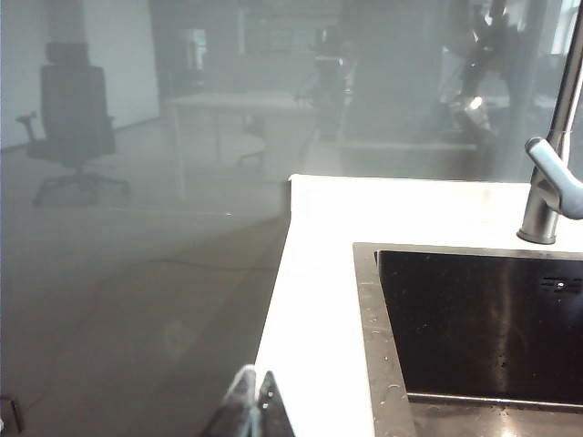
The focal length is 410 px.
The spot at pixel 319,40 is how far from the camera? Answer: 57.7 centimetres
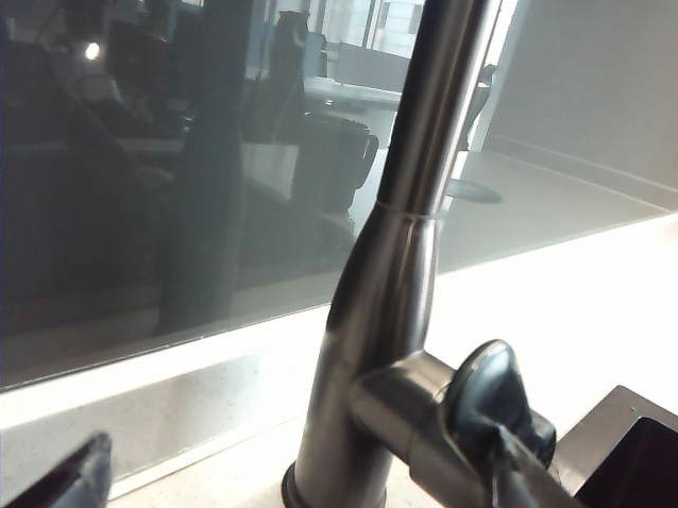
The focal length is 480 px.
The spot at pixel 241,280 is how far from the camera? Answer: 24.5 centimetres
